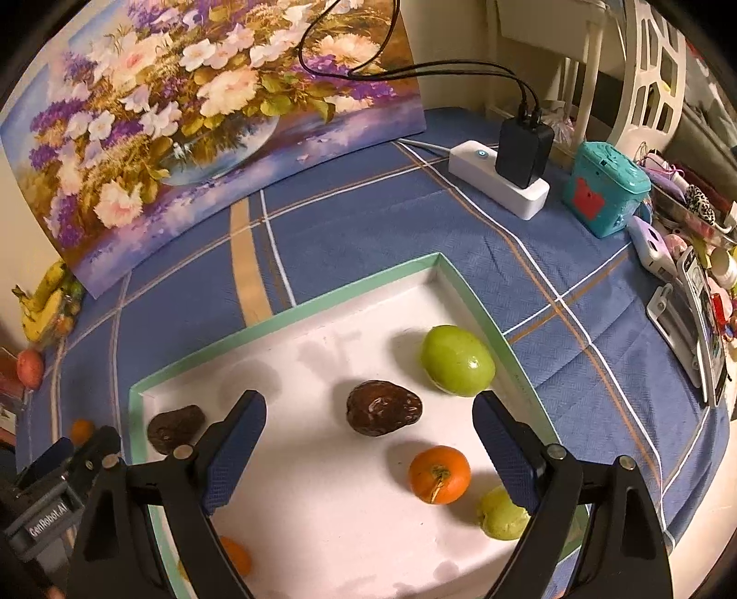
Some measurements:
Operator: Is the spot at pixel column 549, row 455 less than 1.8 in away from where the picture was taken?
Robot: no
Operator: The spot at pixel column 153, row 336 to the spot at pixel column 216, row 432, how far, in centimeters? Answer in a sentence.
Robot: As the crow flies, the spot at pixel column 153, row 336 to the spot at pixel column 216, row 432 is 24.3 cm.
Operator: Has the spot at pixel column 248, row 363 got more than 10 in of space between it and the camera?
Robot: no
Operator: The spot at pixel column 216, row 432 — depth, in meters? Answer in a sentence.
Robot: The distance from the camera to the spot at pixel column 216, row 432 is 0.076 m.
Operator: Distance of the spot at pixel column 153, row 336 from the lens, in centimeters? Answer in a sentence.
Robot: The spot at pixel column 153, row 336 appears at a camera distance of 23.9 cm.
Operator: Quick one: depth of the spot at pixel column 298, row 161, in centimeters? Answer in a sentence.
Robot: From where the picture was taken, the spot at pixel column 298, row 161 is about 32.0 cm away.
